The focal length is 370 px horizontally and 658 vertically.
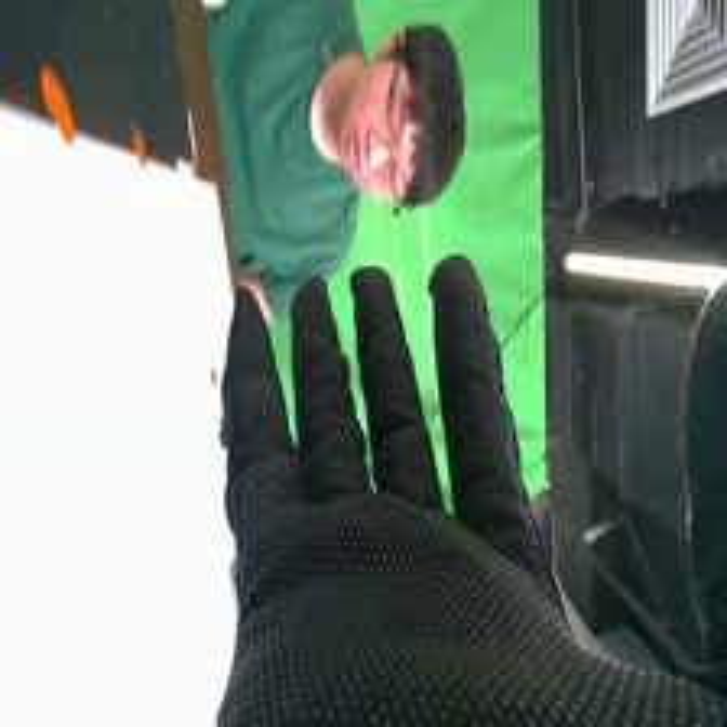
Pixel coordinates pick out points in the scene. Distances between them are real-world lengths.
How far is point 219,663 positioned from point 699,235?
2.49m

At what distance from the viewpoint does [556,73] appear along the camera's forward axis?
8.529ft

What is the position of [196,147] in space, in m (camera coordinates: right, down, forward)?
(-0.189, -0.133, 0.403)

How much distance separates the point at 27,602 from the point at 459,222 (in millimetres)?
1519

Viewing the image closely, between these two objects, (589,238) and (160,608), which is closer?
(160,608)

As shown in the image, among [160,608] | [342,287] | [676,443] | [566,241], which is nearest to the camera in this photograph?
[160,608]

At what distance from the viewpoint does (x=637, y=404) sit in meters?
2.24

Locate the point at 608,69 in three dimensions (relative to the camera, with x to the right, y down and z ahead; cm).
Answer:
(150.3, -102.1, 226.3)

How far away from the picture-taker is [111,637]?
7.50 inches

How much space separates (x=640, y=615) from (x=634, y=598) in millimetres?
65

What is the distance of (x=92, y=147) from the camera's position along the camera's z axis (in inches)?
8.47

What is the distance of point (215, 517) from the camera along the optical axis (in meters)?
0.35

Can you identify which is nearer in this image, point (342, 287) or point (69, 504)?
point (69, 504)

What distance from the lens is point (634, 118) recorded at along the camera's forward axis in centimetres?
214.1

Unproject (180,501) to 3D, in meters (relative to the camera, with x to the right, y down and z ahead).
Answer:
(-0.144, 0.061, 0.281)

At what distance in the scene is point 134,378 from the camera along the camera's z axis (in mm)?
236

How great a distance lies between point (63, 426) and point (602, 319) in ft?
9.40

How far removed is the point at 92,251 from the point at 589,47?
2.91 metres

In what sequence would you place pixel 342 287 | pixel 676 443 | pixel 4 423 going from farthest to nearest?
pixel 676 443
pixel 342 287
pixel 4 423

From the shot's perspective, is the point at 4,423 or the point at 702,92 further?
the point at 702,92

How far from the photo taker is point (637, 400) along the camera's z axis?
224.2cm

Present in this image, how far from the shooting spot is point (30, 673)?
0.473 feet

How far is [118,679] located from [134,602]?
2.6cm
